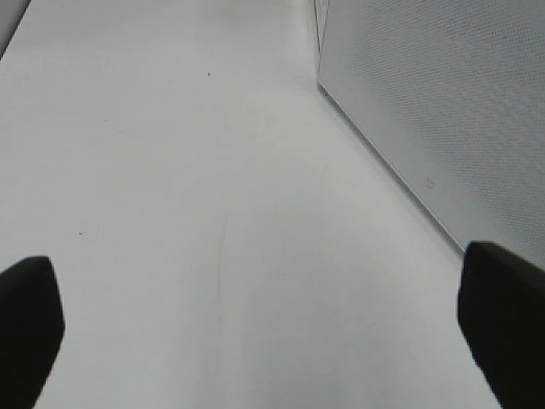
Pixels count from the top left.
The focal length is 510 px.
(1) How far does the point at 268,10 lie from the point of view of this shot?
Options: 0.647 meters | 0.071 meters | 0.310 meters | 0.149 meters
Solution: 0.647 meters
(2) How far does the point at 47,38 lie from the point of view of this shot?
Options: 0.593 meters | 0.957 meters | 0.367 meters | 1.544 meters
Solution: 0.593 meters
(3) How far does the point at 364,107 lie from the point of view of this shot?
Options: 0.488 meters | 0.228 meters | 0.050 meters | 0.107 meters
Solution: 0.488 meters
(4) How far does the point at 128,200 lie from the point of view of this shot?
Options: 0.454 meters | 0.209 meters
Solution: 0.454 meters
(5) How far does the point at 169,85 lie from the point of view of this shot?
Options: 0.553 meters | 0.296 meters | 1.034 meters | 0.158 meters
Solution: 0.553 meters
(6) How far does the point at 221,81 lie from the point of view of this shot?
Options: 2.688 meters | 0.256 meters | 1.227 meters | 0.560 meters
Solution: 0.560 meters
